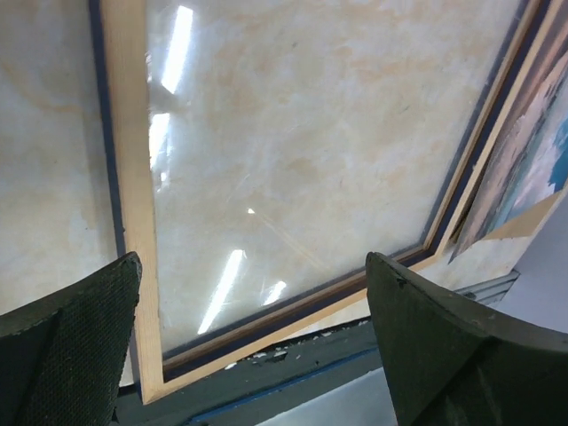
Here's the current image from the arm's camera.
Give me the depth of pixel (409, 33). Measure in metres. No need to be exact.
Maybe 0.25 m.
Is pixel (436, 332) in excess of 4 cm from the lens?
Yes.
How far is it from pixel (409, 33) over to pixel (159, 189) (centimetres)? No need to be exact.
Somewhere around 18 cm.
